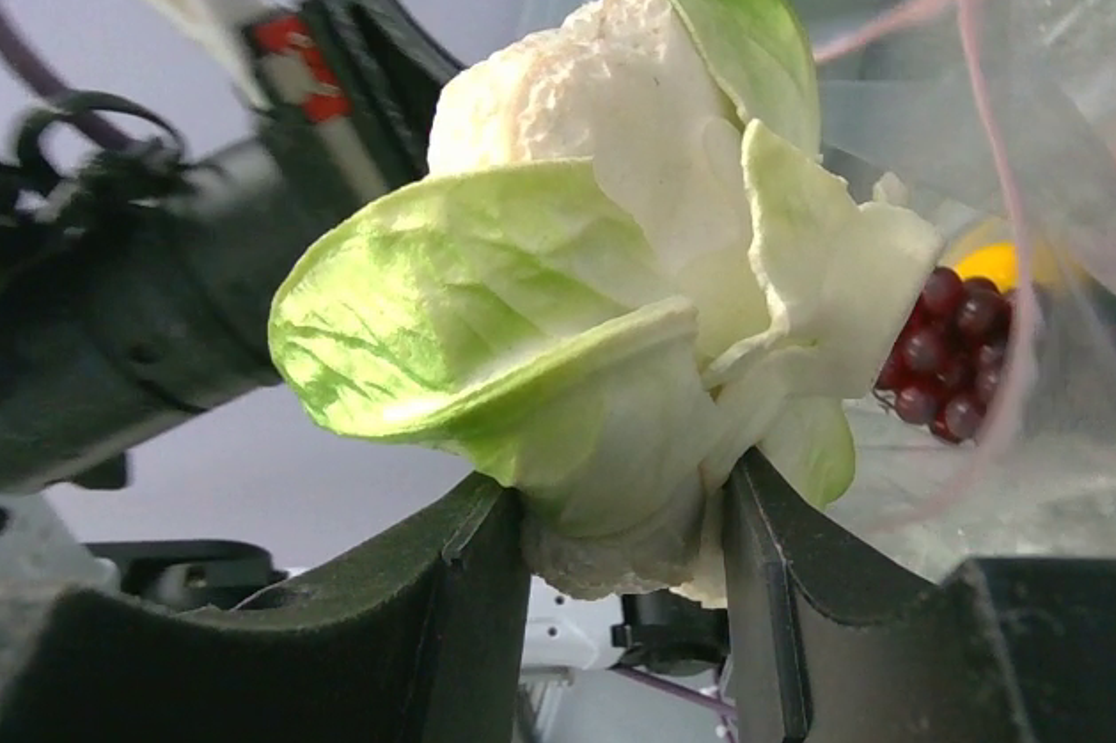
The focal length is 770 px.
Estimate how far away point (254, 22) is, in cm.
15.6
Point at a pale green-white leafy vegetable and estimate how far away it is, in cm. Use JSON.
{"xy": [604, 311], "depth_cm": 11.1}
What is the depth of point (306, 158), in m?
0.164
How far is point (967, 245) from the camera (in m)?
0.475
